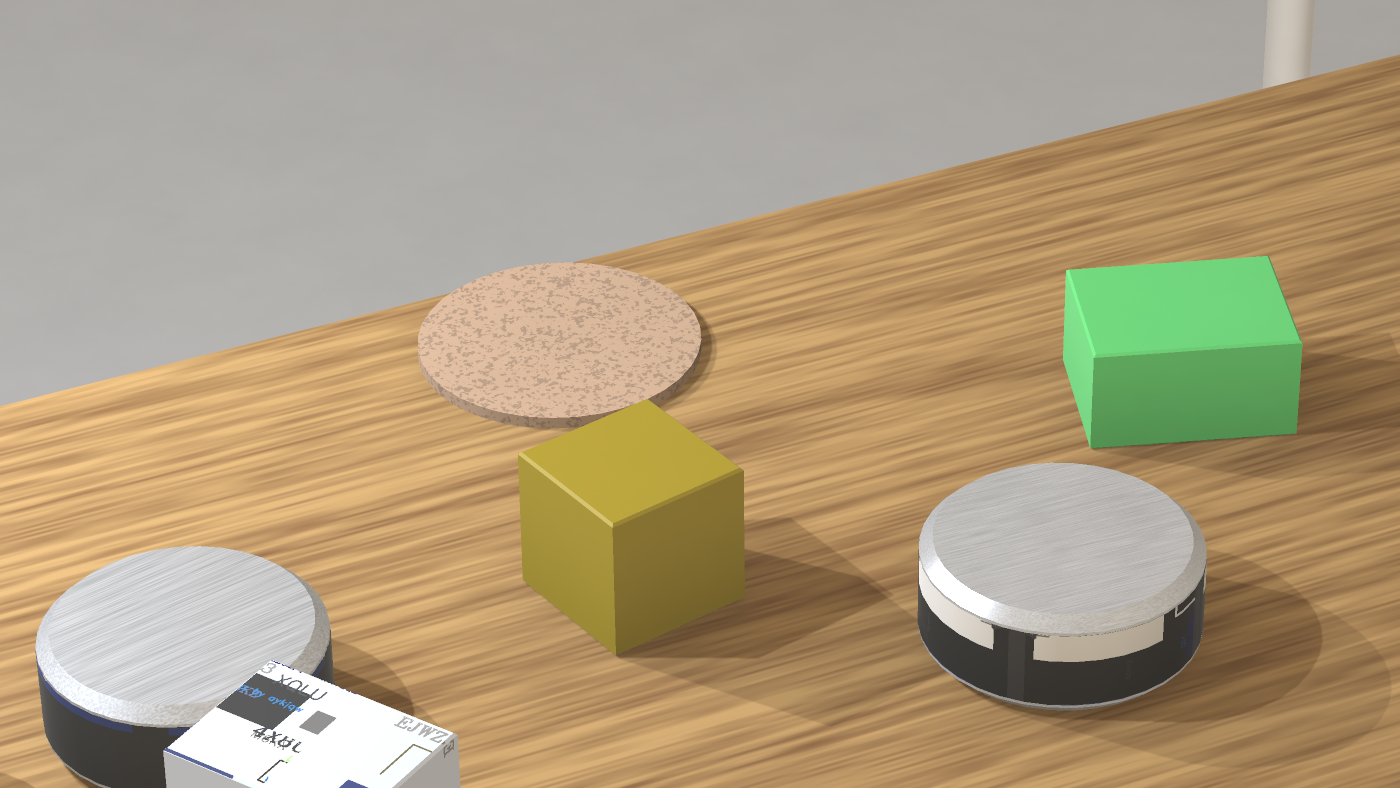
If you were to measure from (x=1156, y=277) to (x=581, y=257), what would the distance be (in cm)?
157.5

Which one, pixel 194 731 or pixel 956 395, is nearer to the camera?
pixel 194 731

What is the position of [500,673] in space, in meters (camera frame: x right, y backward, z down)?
(-0.059, -1.457, 0.083)

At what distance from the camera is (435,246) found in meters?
3.14

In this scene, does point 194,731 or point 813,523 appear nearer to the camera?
point 194,731

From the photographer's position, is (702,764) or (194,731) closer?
(194,731)

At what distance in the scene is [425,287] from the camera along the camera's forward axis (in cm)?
309.9

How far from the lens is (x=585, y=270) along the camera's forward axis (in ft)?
5.36

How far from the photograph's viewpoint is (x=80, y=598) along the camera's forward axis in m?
1.43

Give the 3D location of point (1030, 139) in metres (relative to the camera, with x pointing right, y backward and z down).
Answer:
(0.218, -3.240, -0.168)

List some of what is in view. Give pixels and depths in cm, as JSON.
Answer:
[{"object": "block", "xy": [632, 526], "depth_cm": 144.1}, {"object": "coaster", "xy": [558, 344], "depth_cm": 159.7}]

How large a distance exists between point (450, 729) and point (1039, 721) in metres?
0.17

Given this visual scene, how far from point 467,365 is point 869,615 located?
7.20 inches

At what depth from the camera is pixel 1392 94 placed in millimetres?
1731

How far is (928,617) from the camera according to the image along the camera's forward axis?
144.9 centimetres

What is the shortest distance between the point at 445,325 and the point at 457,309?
0.40 inches

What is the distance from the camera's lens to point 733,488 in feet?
4.79

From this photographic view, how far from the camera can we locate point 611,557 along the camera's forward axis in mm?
1443
